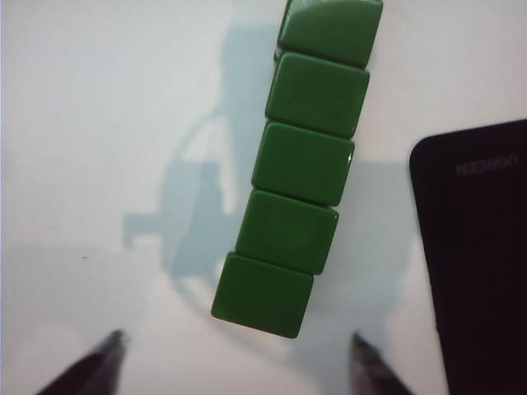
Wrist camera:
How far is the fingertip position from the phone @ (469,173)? approximately 18.1 cm
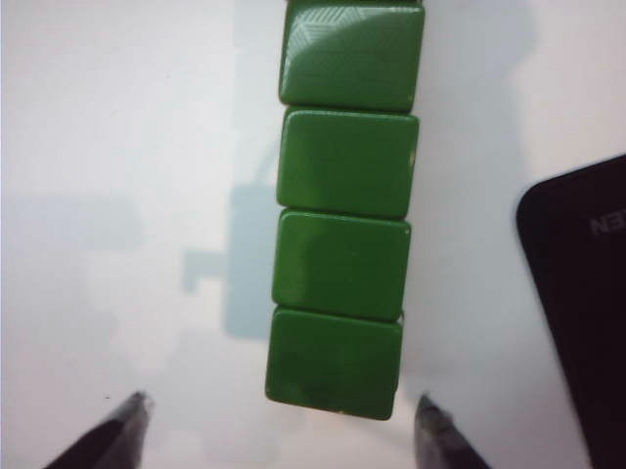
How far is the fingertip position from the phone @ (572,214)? approximately 13.6 cm
